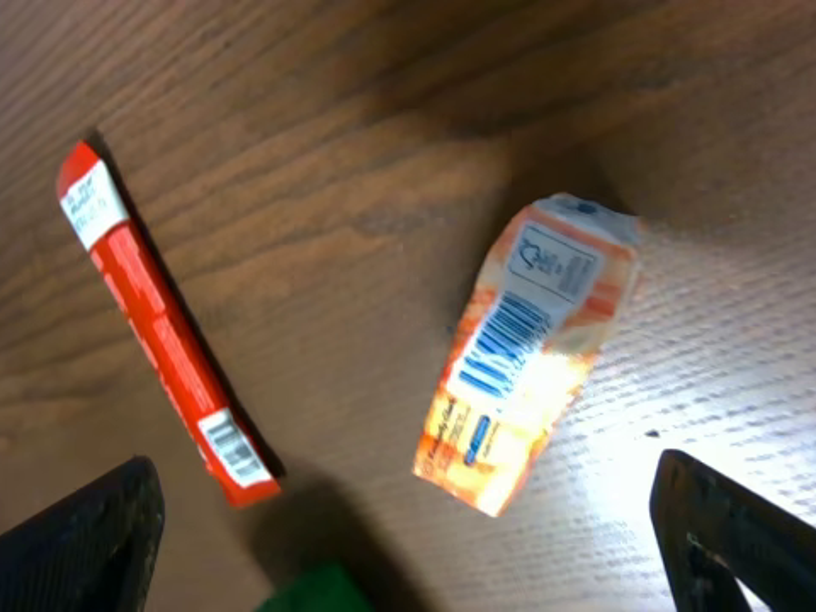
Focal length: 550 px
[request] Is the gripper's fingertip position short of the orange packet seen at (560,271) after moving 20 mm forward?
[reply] Yep
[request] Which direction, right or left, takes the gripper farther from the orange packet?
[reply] Left
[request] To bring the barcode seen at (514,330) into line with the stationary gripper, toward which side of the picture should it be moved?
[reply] Left
